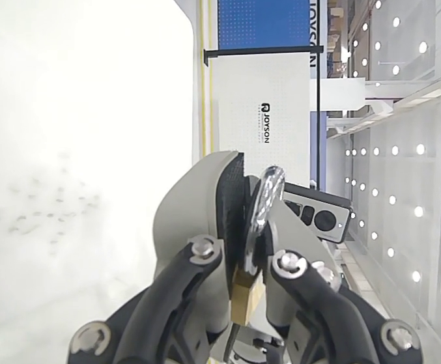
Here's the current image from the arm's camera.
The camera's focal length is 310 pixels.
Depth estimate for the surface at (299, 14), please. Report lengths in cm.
Looks like 293.4 cm.
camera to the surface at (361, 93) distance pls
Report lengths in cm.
Its depth is about 639.7 cm.
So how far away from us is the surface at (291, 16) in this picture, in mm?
2950 mm from the camera.
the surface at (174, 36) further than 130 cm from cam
nope
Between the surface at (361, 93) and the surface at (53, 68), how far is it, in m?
Straight line: 7.123 m.
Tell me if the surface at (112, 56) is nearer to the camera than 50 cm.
yep
